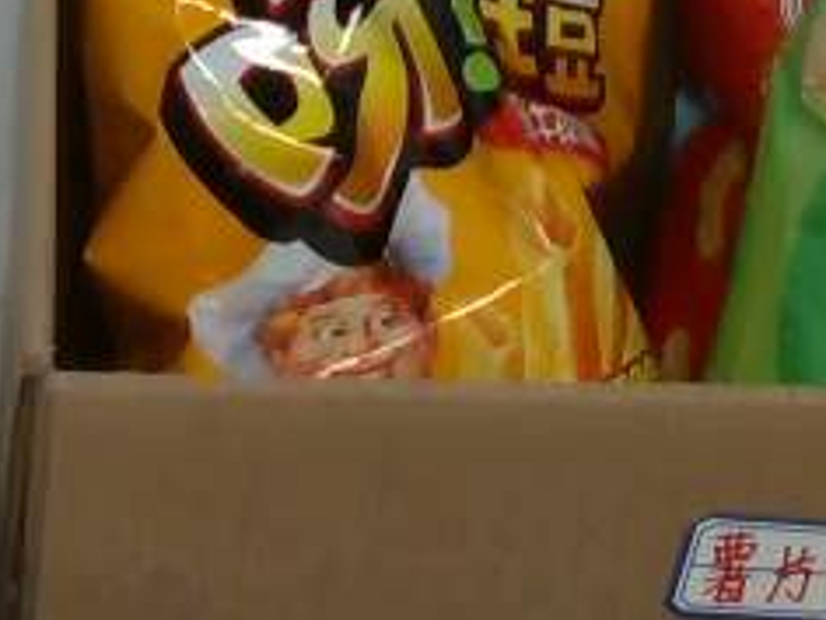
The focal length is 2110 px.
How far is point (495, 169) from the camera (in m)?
0.495
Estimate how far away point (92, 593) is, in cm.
40.1
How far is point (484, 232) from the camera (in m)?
0.488
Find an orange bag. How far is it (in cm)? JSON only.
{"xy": [365, 82], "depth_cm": 50.8}
